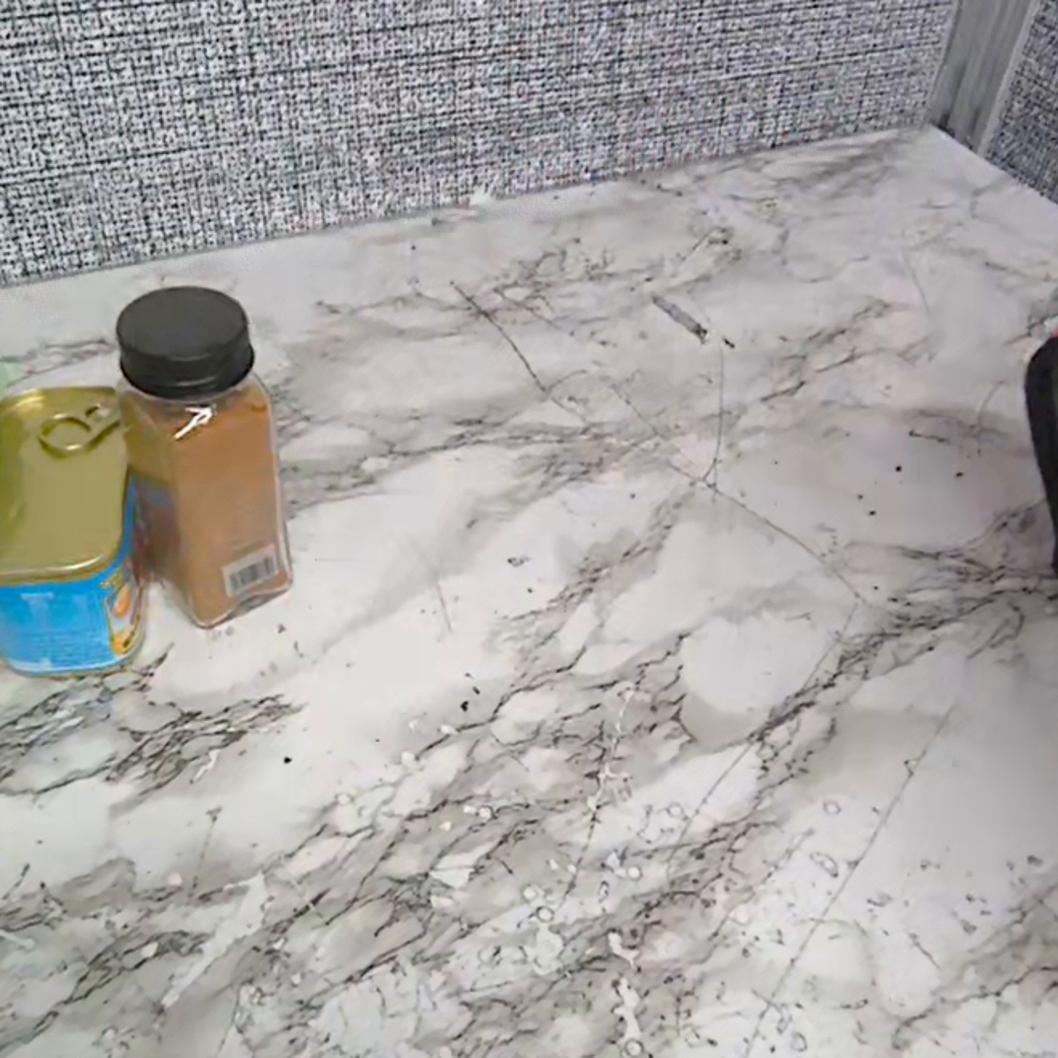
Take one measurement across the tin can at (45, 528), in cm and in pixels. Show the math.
True span ≈ 10.7 cm
Opposite edges: (31, 390), (61, 674)
Span in the image = √((61 − 31)² + (674 − 390)²) = 286 px
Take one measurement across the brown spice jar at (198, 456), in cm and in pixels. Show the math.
True span ≈ 4.8 cm
Opposite edges: (131, 465), (273, 447)
Span in the image = √((273 − 131)² + (465 − 447)²) = 143 px
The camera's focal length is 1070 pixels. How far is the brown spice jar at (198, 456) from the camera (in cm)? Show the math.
Distance from the camera = focal length × true span ÷ span in the image = 1070 × 4.8 ÷ 143 = 35.9 cm
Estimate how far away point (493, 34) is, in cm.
62.4
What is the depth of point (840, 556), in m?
0.44
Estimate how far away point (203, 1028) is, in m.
0.30
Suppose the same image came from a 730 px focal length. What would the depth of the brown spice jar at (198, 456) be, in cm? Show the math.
Distance from the camera = focal length × true span ÷ span in the image = 730 × 4.8 ÷ 143 = 24.5 cm
